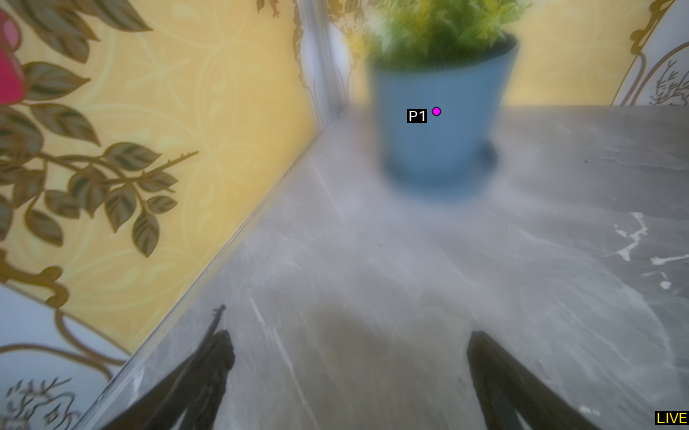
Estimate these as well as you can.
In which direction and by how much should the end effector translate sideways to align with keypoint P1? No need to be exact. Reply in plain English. Compared with the fingertips, keypoint P1 sits off to the side by 75 mm to the right.
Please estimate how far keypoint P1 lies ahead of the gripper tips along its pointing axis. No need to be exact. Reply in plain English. The forward offset of keypoint P1 from the gripper's fingertips along the approach axis is 151 mm.
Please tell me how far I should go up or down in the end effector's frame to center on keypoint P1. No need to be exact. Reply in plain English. To line the gripper up with keypoint P1 in its own frame, it must move 65 mm up.
